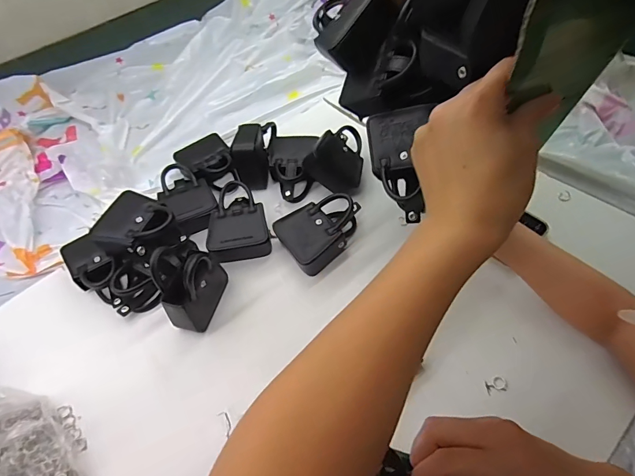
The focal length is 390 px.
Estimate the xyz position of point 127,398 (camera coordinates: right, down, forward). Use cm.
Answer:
(-19.8, 16.7, 40.8)

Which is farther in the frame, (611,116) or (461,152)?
(611,116)

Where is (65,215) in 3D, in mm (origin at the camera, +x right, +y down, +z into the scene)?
(-369, -34, 565)

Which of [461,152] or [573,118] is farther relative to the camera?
[573,118]

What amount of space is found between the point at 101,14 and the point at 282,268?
89.9cm

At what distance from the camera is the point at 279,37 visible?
747 millimetres

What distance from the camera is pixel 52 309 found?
0.47 meters

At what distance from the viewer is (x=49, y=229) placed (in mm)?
551

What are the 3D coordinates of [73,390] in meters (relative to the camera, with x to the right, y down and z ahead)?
(-0.259, 0.162, 0.415)

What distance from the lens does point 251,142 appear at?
49.6cm

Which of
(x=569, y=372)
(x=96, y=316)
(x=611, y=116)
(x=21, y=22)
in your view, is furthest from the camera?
(x=21, y=22)

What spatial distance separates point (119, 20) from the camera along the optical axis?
975 mm

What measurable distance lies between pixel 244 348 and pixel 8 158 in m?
0.48

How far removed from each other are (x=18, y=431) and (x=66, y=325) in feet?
0.44

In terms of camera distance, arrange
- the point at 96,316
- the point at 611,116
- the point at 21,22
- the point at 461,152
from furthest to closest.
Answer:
the point at 21,22 → the point at 611,116 → the point at 96,316 → the point at 461,152

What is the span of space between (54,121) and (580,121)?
33.54 inches

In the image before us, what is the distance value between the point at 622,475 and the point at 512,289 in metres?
0.19

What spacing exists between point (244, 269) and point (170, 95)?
0.41 meters

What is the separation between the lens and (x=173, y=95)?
70.2cm

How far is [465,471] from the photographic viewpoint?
9.71 inches

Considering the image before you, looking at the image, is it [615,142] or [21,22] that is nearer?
[615,142]

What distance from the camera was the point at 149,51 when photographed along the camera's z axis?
2.593ft

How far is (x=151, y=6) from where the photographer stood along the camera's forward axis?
1.01 metres
